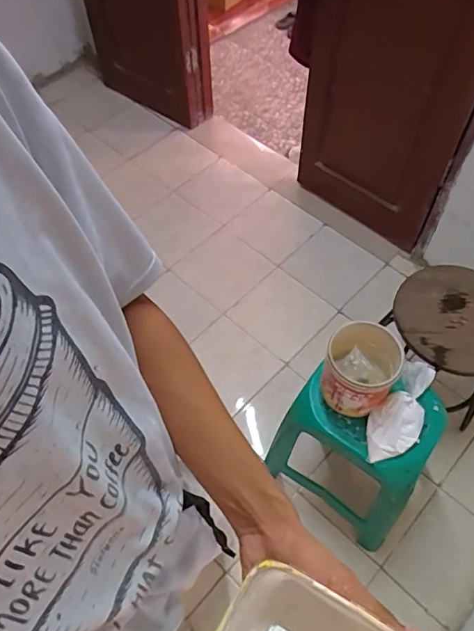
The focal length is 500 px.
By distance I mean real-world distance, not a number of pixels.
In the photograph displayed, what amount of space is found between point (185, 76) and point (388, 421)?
1920 millimetres

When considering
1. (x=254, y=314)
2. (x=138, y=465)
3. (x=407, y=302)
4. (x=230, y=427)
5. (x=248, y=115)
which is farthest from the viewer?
(x=248, y=115)

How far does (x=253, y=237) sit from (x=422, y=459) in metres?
1.172

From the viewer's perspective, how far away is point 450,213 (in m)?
1.634

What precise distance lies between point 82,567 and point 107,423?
11.5 cm

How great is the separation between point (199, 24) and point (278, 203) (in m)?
0.899

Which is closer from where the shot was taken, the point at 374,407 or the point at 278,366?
the point at 374,407

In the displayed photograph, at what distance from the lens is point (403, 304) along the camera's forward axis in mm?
1311

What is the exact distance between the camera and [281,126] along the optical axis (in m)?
2.569

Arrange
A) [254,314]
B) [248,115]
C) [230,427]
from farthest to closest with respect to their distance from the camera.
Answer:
[248,115], [254,314], [230,427]

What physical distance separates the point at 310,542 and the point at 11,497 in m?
0.228

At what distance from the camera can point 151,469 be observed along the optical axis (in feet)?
1.380

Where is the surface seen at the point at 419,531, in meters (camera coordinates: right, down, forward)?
(0.509, 0.605, 1.398)

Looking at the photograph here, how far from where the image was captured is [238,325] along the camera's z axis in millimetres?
1829

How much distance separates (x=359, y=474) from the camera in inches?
60.16

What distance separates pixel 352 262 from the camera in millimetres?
1913

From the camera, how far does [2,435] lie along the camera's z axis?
27.8cm

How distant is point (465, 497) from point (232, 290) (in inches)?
41.90

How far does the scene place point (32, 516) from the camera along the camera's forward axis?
0.320 metres

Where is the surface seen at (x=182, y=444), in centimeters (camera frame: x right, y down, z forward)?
(-4.9, 11.6, 44.8)

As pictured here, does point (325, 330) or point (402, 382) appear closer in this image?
point (402, 382)

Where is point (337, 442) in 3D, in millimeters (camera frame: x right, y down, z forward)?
(223, 280, 1107)

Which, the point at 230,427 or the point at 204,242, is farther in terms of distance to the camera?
the point at 204,242
